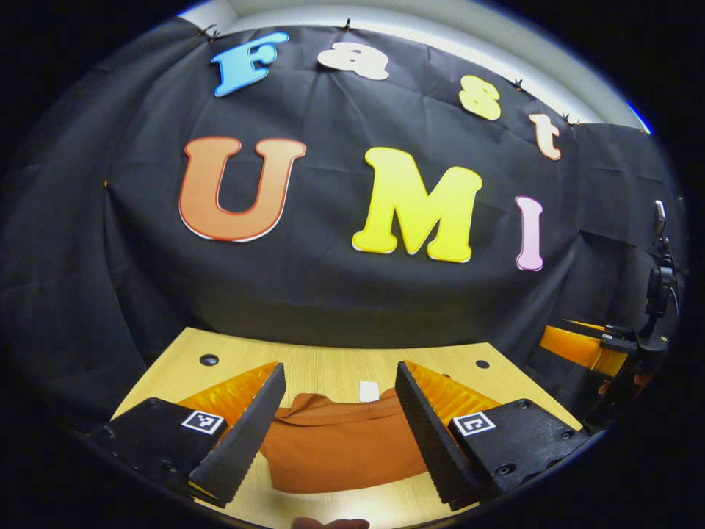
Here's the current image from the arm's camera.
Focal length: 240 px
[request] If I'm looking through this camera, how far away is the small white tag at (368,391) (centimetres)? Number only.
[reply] 46.9
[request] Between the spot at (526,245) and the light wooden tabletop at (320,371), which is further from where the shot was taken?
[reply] spot at (526,245)
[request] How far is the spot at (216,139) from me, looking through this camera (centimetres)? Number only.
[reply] 44.1
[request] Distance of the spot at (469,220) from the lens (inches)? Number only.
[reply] 22.4
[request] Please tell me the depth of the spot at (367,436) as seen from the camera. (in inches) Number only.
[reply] 11.7
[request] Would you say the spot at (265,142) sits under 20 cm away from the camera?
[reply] no
